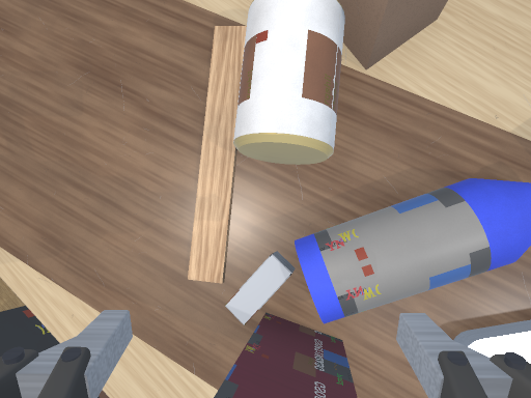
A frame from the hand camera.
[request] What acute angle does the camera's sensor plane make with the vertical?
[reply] approximately 79°
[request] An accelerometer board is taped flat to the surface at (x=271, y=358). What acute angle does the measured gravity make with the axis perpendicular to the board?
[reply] approximately 90°
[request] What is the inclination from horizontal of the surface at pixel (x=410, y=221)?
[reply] approximately 36°
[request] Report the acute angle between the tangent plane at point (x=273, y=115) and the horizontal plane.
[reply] approximately 6°
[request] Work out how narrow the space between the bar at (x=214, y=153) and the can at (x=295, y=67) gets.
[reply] approximately 17 millimeters
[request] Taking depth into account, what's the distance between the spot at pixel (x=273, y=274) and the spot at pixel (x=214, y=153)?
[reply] approximately 116 millimeters
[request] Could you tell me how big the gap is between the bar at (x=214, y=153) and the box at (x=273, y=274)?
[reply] approximately 15 millimeters
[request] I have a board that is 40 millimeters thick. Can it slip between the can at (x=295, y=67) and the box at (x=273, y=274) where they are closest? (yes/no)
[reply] yes
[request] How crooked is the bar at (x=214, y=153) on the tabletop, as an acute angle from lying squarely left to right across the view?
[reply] approximately 85°
